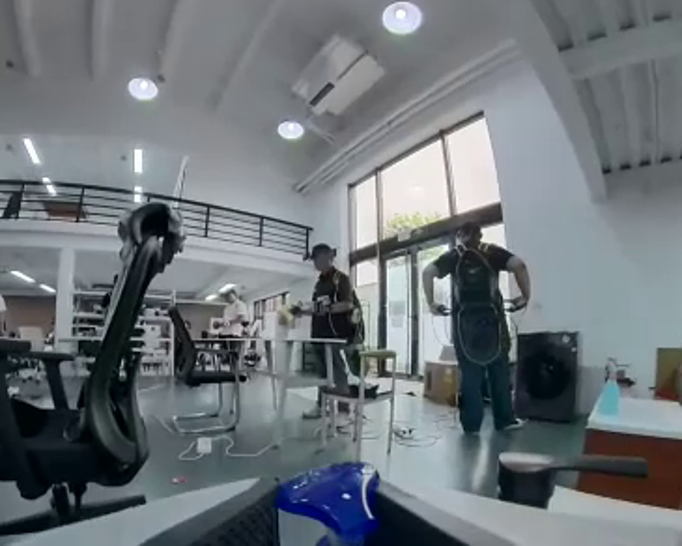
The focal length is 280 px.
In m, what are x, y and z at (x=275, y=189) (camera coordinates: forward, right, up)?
(7.138, -1.616, 2.142)

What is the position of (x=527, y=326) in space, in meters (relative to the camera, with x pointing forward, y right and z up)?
(3.179, 2.345, -0.566)

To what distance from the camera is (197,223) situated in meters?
5.808

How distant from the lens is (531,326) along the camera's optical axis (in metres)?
3.141

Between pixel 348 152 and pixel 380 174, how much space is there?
2.745 ft

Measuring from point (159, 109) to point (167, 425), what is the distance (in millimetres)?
6550

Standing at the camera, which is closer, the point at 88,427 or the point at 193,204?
the point at 88,427

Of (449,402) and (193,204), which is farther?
(193,204)

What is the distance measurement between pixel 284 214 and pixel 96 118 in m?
4.829

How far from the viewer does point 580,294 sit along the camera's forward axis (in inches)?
109.16

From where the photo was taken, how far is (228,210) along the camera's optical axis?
6100 millimetres

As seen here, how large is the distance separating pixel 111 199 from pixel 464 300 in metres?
6.308

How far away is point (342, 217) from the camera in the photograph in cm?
668.2

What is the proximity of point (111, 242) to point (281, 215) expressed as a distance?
390.9cm

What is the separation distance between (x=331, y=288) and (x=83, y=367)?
500.5 cm

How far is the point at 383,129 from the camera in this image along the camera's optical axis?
5.581m

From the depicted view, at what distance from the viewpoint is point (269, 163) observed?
7064 millimetres

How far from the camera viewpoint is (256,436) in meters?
1.755

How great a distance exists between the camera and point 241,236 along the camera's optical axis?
20.465ft

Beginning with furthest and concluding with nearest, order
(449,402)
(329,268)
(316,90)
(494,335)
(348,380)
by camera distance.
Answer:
1. (316,90)
2. (449,402)
3. (329,268)
4. (494,335)
5. (348,380)

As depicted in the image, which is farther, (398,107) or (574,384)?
(398,107)

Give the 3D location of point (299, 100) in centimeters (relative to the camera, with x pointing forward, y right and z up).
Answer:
(592.5, -82.4, 380.2)

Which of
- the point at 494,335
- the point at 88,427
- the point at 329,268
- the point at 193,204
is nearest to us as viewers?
the point at 88,427
